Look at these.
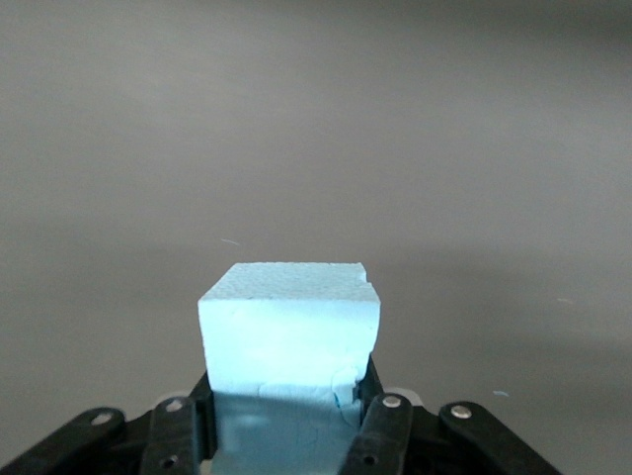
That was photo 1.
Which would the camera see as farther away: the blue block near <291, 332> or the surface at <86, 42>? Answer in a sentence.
The surface at <86, 42>, it's more distant.

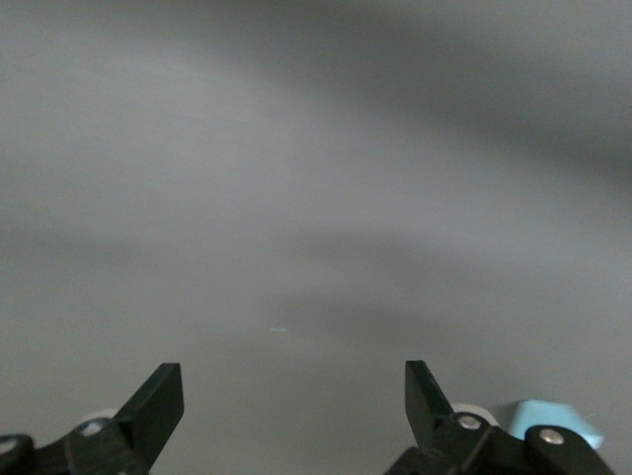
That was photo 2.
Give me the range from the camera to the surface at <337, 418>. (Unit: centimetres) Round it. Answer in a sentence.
The surface at <337, 418> sits about 49 centimetres away.

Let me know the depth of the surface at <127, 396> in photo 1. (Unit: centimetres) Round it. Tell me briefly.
54 centimetres from the camera.

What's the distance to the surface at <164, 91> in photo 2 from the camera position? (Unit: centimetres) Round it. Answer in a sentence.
I'd estimate 40 centimetres.

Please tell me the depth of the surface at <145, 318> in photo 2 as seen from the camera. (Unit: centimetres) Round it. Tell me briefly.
45 centimetres or so.

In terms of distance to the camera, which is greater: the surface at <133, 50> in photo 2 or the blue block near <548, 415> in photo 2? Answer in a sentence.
The blue block near <548, 415> in photo 2 is further.

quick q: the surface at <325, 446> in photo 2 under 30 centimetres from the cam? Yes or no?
No.

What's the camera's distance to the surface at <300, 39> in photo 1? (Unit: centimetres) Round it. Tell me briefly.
42 centimetres.

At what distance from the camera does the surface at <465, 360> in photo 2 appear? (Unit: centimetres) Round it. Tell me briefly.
Approximately 48 centimetres.

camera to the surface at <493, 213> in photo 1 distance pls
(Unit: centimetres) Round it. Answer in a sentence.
The surface at <493, 213> in photo 1 sits about 46 centimetres away.

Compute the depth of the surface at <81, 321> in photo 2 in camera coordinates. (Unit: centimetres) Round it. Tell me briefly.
Roughly 45 centimetres from the viewpoint.

